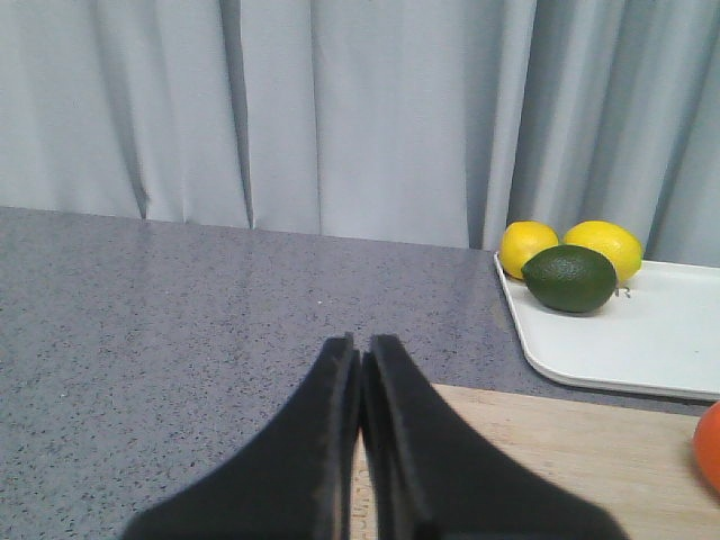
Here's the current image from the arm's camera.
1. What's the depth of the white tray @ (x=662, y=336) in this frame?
around 20 inches
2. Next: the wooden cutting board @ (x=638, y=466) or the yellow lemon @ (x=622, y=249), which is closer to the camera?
the wooden cutting board
